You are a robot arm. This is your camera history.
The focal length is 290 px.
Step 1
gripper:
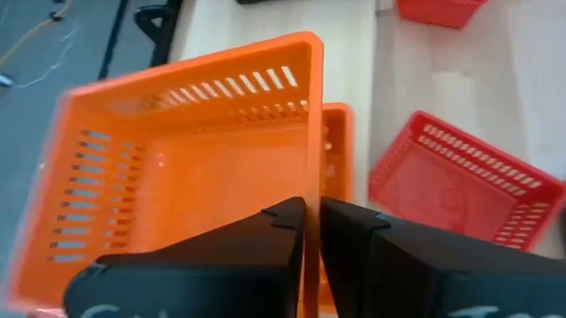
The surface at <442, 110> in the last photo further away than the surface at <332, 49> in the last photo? yes
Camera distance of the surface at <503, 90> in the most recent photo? roughly 0.345 m
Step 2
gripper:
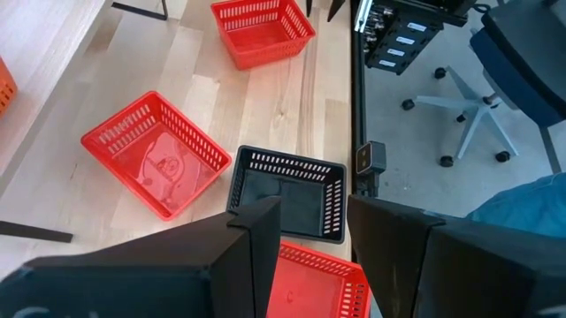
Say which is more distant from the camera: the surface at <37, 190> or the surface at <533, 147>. the surface at <533, 147>
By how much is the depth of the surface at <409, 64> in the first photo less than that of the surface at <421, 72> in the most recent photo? 1.421 m
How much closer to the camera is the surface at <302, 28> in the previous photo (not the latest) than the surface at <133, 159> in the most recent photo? 0.143 m
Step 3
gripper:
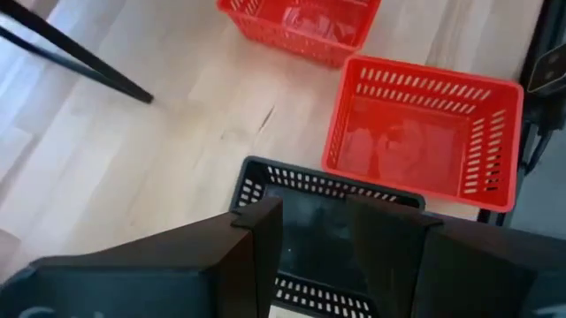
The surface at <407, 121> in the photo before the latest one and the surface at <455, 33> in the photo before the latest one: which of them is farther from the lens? the surface at <455, 33> in the photo before the latest one
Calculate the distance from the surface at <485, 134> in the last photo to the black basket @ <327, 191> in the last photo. roughly 0.161 m
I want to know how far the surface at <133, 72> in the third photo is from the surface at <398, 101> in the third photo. roughly 0.319 m
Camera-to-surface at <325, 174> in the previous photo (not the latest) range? roughly 0.448 m
